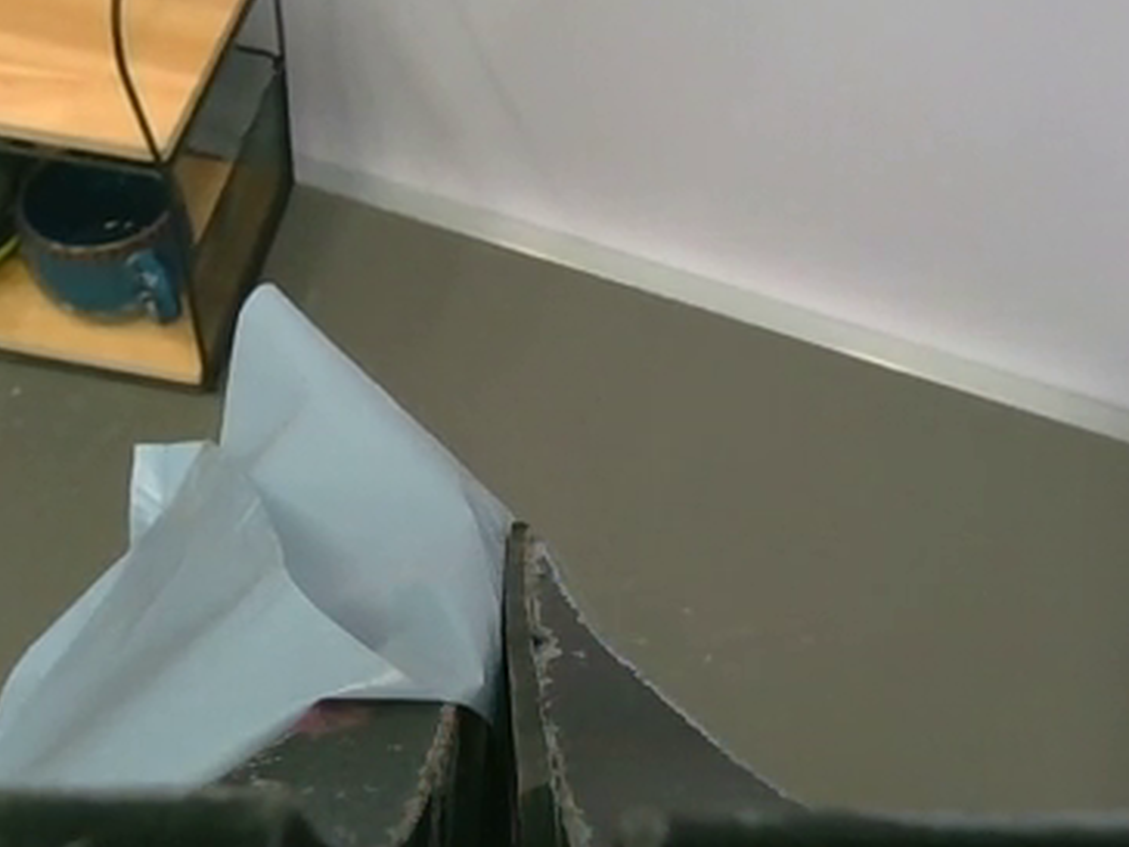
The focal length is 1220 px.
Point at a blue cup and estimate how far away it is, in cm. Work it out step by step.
Pixel: (97, 228)
Edge pixels: (21, 233), (187, 249)
Size in pixels = sqrt((187 - 21)^2 + (249 - 233)^2) = 167 px
Real size: about 8.0 cm
Distance from the camera = focal length * real size / size in pixels = 1220 * 8.0 / 167 = 58.4 cm
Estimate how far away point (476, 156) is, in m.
0.719
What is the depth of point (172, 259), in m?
0.602
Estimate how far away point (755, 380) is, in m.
0.680
